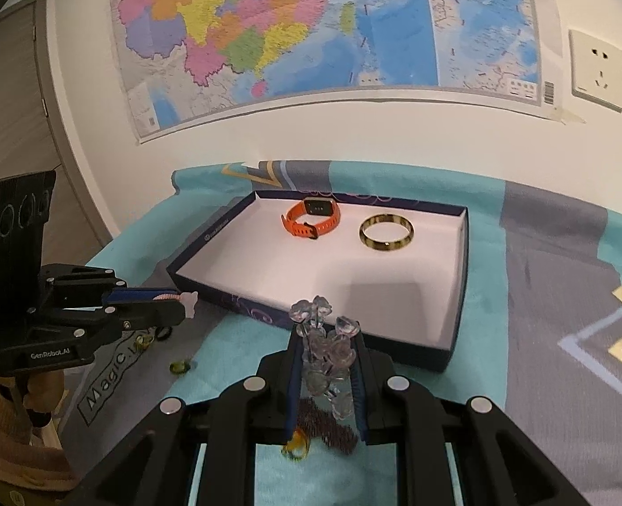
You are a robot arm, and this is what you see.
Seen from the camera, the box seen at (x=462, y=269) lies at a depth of 8.4 in.
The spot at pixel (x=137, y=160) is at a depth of 28.4 in.
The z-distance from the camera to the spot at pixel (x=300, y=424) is 6.3 in.
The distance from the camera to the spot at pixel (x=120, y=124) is 25.9 in.
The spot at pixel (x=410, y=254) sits 10.6 in from the camera.
